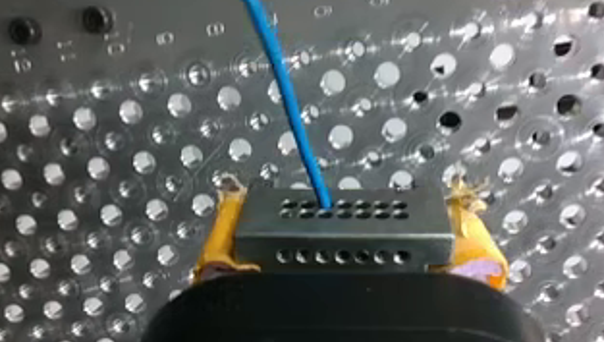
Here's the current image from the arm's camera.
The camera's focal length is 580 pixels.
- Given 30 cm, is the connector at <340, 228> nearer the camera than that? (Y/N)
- Y
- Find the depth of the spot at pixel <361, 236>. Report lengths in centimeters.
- Depth: 11.2 cm.
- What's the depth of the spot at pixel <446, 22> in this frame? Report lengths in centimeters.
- 19.8 cm.
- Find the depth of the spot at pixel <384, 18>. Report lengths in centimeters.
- That's 20.2 cm.
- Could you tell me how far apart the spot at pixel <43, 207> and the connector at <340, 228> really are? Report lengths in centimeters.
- 18.0 cm or so.
